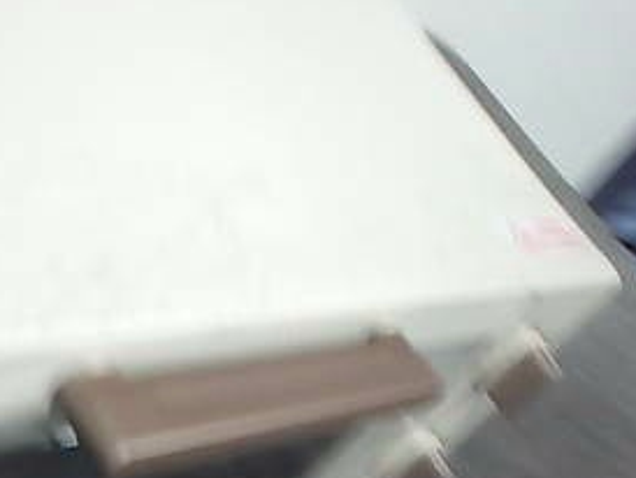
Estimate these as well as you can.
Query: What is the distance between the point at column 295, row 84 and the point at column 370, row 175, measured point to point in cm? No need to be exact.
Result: 5 cm.
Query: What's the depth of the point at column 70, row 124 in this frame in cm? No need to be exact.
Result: 30 cm.
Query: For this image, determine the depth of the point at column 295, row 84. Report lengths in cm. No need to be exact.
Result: 41 cm.
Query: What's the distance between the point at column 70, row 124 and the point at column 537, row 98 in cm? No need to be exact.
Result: 120 cm.
